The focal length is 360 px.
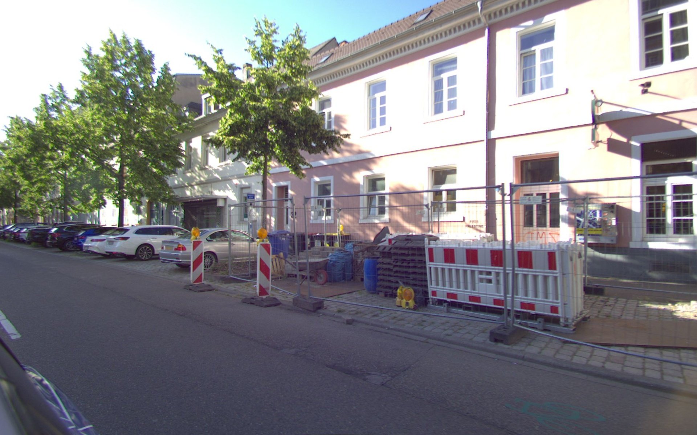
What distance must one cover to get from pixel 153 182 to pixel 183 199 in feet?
11.1

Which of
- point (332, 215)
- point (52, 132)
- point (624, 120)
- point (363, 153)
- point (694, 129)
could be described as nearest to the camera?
point (694, 129)

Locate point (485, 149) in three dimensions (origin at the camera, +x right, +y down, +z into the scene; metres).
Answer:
(4.62, -2.09, 11.74)

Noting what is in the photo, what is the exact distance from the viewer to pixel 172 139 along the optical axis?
859 inches

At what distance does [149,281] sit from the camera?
10.1m

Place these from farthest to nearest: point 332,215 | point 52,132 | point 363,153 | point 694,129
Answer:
point 52,132 > point 332,215 > point 363,153 > point 694,129

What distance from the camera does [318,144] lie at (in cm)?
1054

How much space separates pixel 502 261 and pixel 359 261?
4456mm

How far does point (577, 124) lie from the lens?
10.1 meters

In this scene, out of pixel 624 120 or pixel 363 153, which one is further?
pixel 363 153

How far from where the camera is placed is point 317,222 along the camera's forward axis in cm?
1674

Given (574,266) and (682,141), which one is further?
(682,141)

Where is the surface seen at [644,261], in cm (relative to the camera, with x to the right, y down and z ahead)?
(753, 109, 906)

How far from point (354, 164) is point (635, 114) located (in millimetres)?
9278

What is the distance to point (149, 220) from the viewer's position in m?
30.3

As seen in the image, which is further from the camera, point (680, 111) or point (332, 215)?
point (332, 215)

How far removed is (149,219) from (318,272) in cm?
2659

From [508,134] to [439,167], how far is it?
2534 millimetres

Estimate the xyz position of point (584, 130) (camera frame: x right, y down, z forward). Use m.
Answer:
(6.63, -2.30, 9.96)

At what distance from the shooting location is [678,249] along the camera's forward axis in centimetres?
869

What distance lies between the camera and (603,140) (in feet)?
31.8

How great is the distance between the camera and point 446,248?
239 inches

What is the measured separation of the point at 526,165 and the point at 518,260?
7.33m
